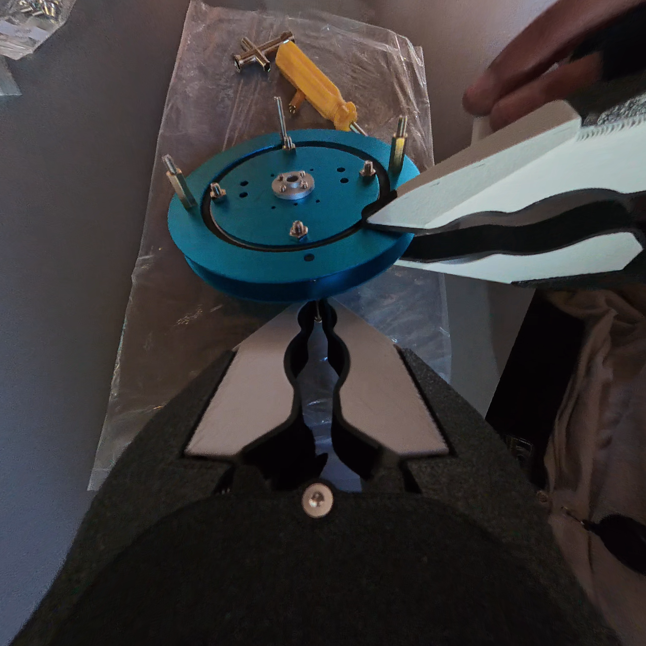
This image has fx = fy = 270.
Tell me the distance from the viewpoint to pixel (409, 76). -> 20.4 centimetres.
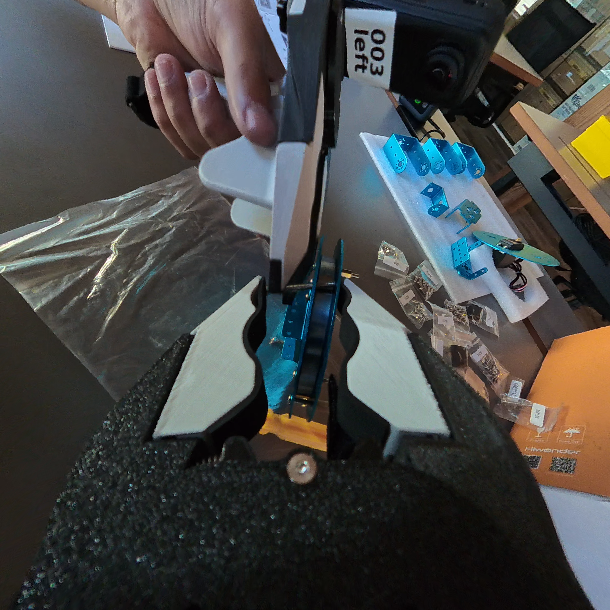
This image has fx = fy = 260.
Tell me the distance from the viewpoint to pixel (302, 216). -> 11.9 centimetres.
